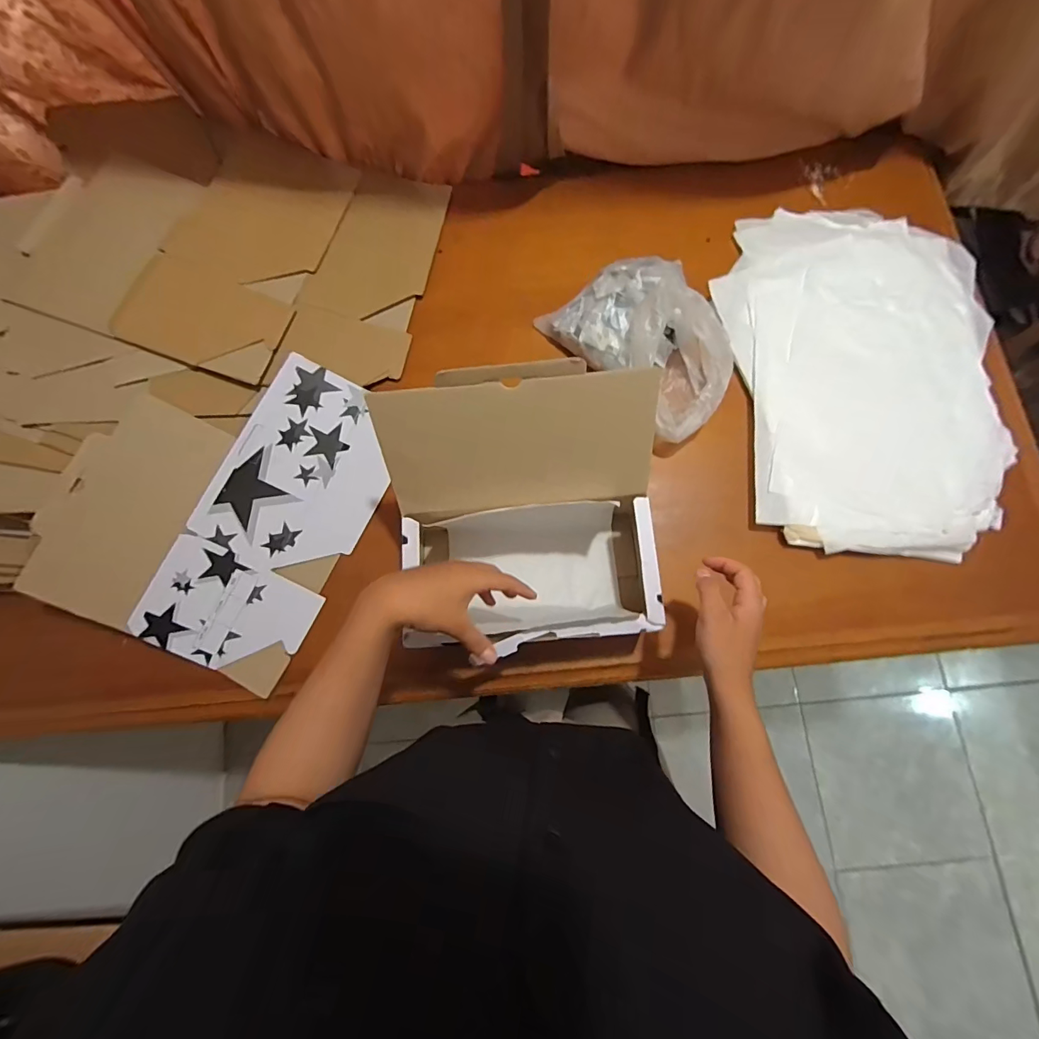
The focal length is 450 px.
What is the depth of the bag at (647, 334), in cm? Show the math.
Edge pixels: (591, 280), (721, 402)
Physical size: about 23.4 cm
Size in pixels = sqrt((721 - 591)^2 + (402 - 280)^2) = 178 px
Depth = focal length * physical size / size in pixels = 450 * 23.4 / 178 = 59.2 cm
